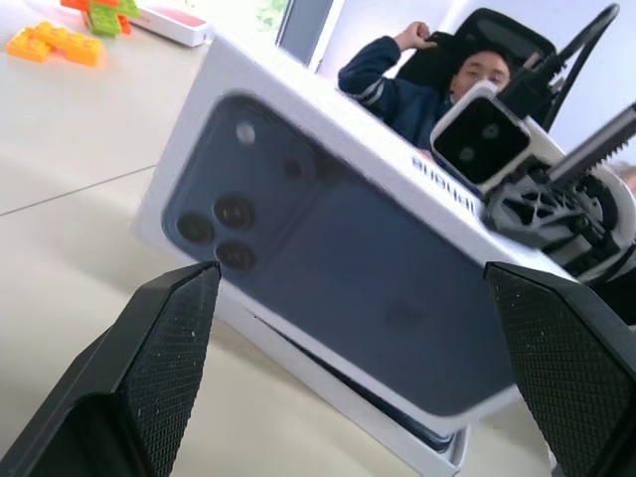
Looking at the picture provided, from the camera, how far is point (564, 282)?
3.10 inches

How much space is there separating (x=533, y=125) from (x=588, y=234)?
0.222ft

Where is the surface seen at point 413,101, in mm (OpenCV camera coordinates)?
(273, -400, 1125)

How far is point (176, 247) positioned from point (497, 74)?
110.6 cm

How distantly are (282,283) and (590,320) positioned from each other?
0.13m

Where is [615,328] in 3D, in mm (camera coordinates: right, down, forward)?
(49, 15, 65)

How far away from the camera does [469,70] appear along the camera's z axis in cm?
108.1

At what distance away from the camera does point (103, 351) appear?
0.205 ft

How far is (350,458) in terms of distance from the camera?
0.21 m

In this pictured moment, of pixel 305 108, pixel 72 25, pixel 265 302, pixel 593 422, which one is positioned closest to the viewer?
pixel 593 422

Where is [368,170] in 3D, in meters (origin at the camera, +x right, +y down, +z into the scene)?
(0.018, -0.025, 0.141)

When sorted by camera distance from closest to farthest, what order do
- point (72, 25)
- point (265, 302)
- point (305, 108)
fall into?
point (305, 108), point (265, 302), point (72, 25)

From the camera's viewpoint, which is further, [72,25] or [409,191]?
[72,25]

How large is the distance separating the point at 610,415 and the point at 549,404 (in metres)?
0.02

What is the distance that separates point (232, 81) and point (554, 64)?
160 mm

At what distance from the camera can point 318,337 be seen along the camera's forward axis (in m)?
0.19

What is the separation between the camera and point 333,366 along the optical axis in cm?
20.4

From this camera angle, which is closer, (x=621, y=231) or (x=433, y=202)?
(x=433, y=202)

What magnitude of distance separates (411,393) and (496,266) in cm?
12.2

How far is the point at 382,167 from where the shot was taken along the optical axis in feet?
0.46

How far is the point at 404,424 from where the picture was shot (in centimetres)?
21.8

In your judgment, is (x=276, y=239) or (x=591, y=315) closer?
(x=591, y=315)

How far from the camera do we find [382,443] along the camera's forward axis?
22.7 centimetres
